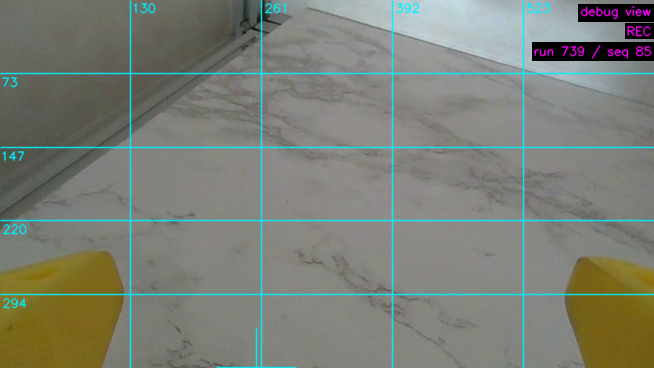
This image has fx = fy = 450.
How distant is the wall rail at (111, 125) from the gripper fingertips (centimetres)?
28.1
